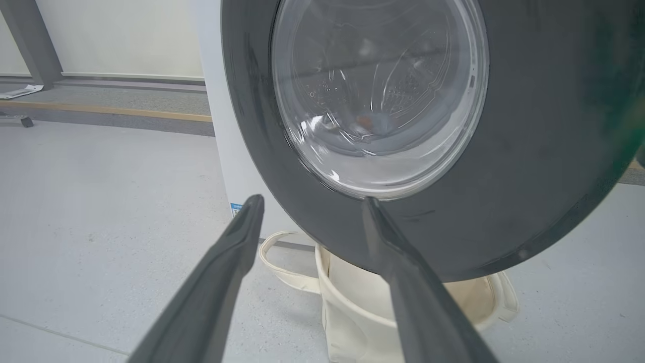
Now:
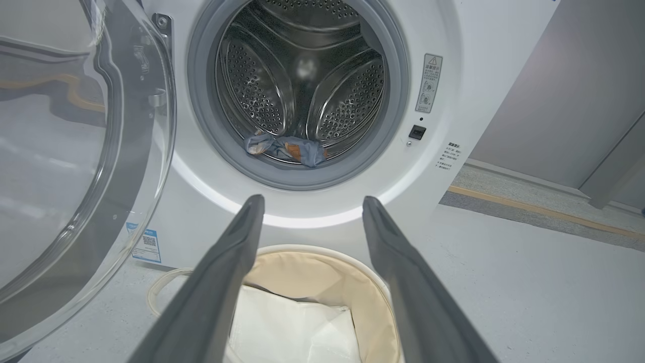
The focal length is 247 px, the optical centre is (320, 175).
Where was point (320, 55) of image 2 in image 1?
[378, 32]
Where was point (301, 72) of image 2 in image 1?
[362, 51]
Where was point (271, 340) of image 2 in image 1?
[363, 296]
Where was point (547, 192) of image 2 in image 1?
out of view
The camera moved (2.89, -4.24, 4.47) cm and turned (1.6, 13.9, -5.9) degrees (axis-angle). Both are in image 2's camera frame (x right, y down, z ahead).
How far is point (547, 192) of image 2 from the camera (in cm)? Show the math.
In image 1: out of view, so can't triangulate
Estimated depth ≈ 133.3 cm
